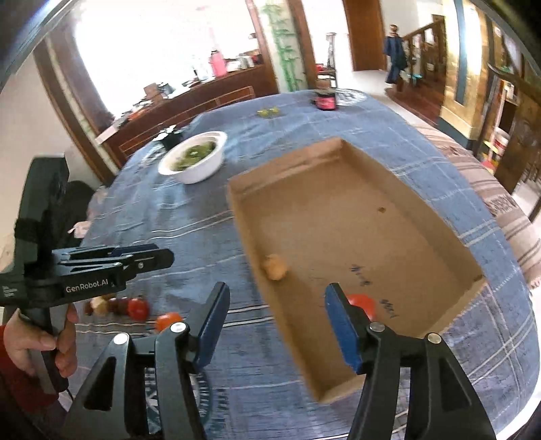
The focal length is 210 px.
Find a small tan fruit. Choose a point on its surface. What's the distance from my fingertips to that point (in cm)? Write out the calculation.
Where the fingertips would meet: at (277, 290), depth ≈ 12.9 cm
Small tan fruit: at (276, 267), depth ≈ 21.6 cm
Forward = object depth − fingertip depth = 21.6 − 12.9 = 8.7 cm
Right of the fingertips ≈ 0.0 cm
Down from the fingertips ≈ 0.0 cm
Distance = √(forward² + right² + down²) = √(8.7² + 0.0² + 0.0²) = 8.7 cm
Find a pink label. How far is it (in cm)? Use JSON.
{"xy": [325, 100], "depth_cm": 46.1}
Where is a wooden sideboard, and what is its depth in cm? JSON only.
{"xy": [189, 98], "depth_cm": 93.0}
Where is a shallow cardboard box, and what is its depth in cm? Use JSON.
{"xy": [369, 237], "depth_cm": 23.3}
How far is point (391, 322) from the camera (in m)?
0.170
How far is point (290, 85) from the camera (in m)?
1.105
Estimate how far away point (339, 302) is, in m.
0.094
